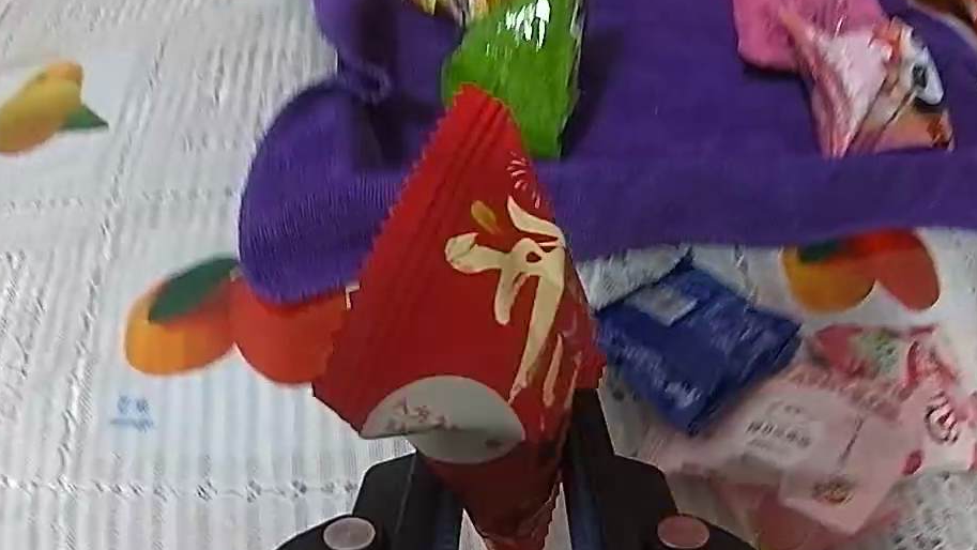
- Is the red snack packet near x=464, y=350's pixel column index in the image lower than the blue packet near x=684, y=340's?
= yes
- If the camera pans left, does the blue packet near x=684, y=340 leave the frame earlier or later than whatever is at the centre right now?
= earlier
